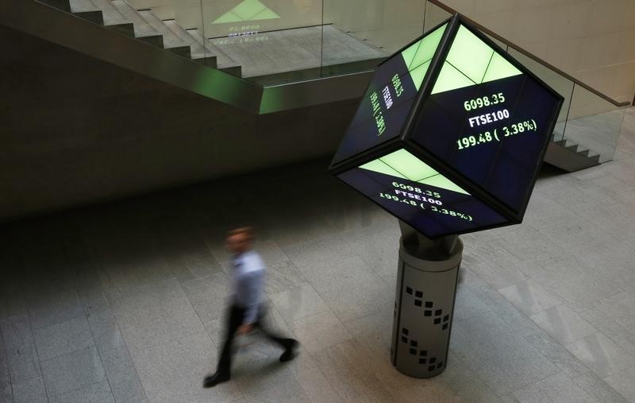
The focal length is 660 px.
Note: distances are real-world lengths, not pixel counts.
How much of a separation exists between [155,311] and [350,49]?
432cm

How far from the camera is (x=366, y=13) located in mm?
9078

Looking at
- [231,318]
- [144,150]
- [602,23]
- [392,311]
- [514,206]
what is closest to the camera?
[514,206]

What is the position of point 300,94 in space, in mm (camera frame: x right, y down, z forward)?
(-223, -1402, 8586)

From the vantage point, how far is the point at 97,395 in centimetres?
686

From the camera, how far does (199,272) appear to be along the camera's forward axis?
28.9 feet

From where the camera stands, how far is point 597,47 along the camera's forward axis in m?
13.9

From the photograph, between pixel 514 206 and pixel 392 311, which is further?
pixel 392 311

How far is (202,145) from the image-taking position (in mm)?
10719

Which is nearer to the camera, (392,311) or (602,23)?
(392,311)

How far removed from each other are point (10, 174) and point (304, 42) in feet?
15.1

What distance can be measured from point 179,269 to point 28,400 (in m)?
2.61

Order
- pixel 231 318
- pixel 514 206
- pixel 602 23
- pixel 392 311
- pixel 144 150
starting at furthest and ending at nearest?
pixel 602 23 > pixel 144 150 > pixel 392 311 > pixel 231 318 > pixel 514 206

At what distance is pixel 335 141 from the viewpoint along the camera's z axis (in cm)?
1212

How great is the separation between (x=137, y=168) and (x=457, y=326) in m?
5.48

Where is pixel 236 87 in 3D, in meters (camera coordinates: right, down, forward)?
(-1.00, -1.40, 8.09)

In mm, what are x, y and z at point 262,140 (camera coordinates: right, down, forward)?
(-947, -1049, 11266)

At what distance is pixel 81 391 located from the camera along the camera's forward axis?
6.90 meters

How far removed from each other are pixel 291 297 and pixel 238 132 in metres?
3.67

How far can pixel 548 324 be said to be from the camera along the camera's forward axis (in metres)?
8.00

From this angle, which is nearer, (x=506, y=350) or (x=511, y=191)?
(x=511, y=191)

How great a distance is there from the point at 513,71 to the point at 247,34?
134 inches

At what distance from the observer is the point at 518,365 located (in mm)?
7355
